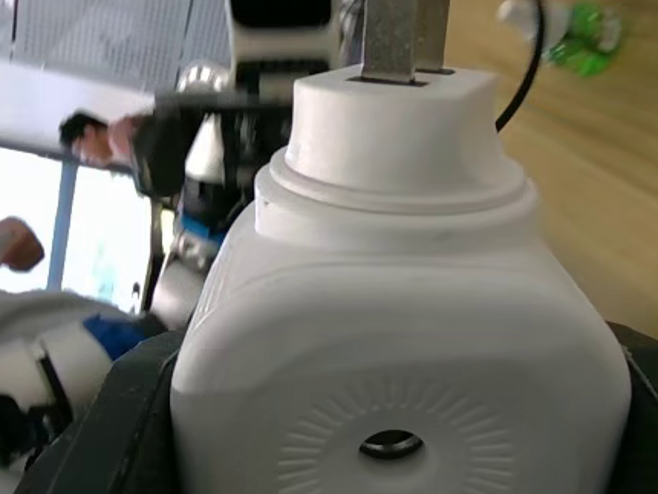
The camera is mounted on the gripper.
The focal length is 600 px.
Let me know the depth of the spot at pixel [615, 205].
It's 37.2 centimetres away.
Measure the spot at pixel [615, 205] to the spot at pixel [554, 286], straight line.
About 34.2 centimetres apart.
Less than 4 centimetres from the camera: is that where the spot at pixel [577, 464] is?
No.
